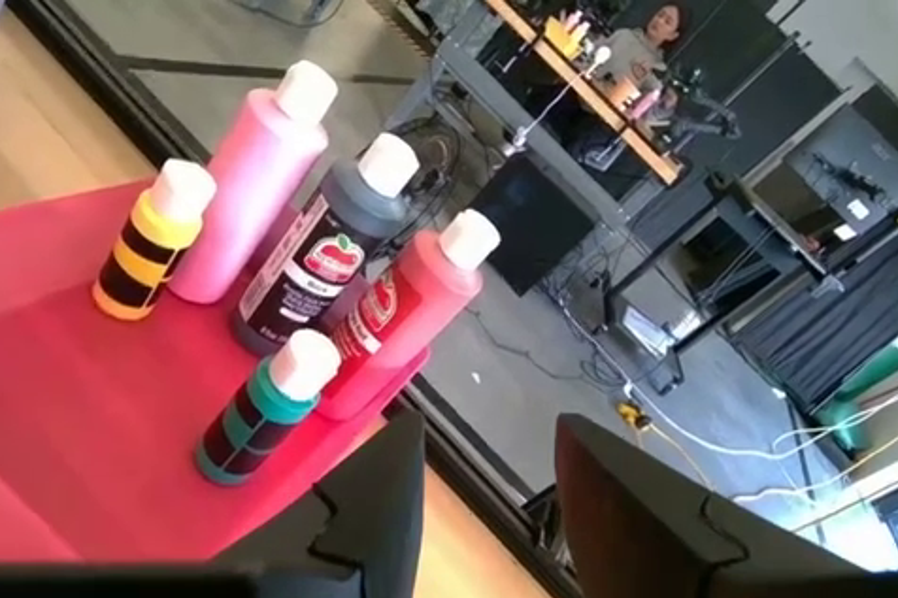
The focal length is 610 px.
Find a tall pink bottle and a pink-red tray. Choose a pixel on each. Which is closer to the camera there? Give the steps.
Tall pink bottle: at (276, 142), depth ≈ 32.6 cm
Pink-red tray: at (29, 406), depth ≈ 28.8 cm
Depths: 28.8 < 32.6
Answer: pink-red tray
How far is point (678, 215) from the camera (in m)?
3.324
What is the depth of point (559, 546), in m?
0.428
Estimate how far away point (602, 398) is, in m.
2.724
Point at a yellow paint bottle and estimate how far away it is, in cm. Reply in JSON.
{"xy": [163, 227], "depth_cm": 31.5}
